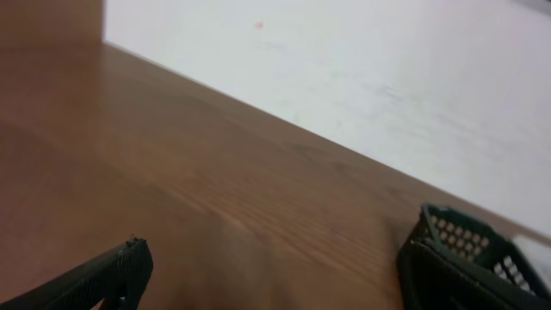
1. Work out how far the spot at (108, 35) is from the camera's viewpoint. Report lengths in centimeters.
64.5 centimeters.
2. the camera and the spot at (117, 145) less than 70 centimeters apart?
Yes.
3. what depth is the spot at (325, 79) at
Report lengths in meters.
0.568 meters.
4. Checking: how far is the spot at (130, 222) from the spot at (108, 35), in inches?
22.0 inches.
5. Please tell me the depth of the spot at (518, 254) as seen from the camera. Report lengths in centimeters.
32.5 centimeters.
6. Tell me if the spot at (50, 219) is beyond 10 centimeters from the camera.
Yes.
